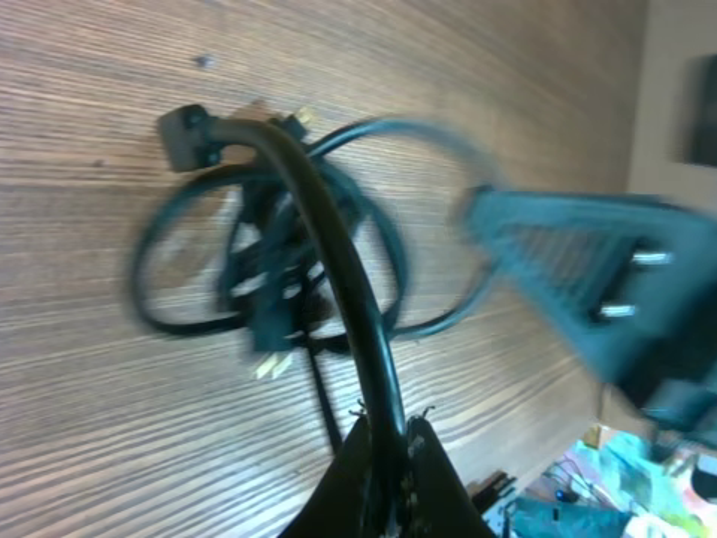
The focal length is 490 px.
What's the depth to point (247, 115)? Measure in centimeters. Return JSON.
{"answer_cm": 29}

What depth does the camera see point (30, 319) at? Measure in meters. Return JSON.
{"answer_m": 0.23}

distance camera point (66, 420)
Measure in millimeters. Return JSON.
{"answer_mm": 248}

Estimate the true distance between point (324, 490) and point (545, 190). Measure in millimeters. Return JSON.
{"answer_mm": 590}

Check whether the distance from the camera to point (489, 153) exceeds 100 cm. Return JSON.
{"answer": false}

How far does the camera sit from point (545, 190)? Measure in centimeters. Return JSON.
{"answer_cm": 59}

